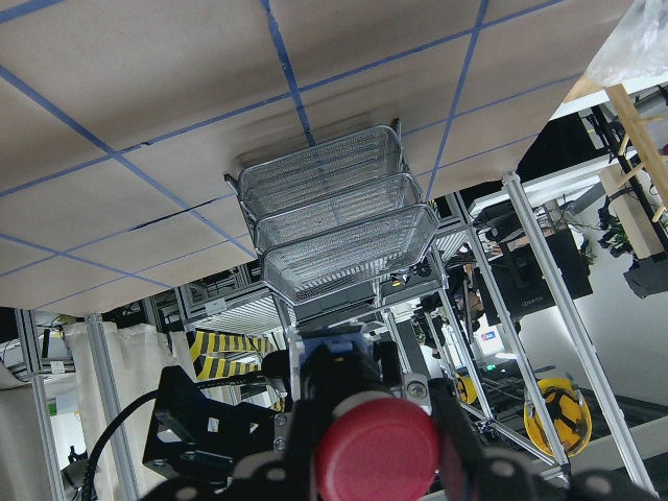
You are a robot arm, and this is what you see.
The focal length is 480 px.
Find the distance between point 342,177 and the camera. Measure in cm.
approx. 89.0 centimeters
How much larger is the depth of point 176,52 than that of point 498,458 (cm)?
approx. 36.0 centimeters
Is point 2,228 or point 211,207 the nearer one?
point 2,228
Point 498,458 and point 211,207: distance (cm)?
approx. 80.9 centimeters
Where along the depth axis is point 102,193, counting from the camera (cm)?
approx. 69.6 centimeters
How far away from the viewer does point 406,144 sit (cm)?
approx. 87.6 centimeters
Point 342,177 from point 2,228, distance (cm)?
approx. 54.2 centimeters
